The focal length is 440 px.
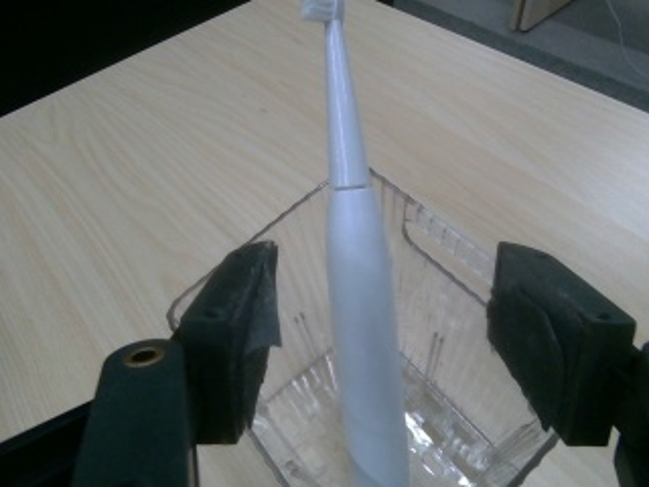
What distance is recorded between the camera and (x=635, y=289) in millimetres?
248

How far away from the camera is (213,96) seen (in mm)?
411

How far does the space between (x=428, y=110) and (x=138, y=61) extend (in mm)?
307

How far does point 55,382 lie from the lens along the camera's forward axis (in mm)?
258

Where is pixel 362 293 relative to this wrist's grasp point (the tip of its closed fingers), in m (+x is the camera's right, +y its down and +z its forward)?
(-0.003, 0.008, 0.013)

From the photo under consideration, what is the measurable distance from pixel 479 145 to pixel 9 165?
390mm

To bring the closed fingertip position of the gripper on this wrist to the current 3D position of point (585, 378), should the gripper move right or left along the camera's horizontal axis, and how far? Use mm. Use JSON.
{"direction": "right", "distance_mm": 28}

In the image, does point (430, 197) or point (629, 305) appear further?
point (430, 197)

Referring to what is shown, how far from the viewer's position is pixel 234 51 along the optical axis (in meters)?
0.455

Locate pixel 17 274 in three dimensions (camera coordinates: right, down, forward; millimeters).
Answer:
(-211, 22, 311)

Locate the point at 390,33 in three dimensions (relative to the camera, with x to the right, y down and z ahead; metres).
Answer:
(0.067, -0.213, 0.443)

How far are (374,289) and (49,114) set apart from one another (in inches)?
16.76

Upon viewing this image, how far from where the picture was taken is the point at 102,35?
1.720 ft

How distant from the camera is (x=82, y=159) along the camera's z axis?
37.8 cm

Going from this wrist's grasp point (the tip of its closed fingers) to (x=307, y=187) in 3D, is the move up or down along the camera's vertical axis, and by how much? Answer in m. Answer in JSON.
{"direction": "up", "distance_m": 0.048}

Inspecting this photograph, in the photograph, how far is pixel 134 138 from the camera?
1.266 feet

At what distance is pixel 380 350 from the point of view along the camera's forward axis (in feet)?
0.418

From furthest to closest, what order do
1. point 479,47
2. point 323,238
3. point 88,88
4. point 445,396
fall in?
1. point 88,88
2. point 479,47
3. point 445,396
4. point 323,238

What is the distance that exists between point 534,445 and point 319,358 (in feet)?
0.460

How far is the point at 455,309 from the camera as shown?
0.562 ft

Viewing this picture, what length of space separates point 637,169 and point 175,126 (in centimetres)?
36.7

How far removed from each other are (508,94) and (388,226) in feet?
0.860

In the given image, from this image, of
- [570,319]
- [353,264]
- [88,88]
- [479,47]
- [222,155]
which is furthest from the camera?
[88,88]

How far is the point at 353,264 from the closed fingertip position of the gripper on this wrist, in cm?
1.4

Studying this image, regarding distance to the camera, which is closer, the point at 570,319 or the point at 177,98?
the point at 570,319

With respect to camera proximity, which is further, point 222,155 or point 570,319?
point 222,155

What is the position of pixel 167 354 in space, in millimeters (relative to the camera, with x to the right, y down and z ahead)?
(-23, 16, 66)
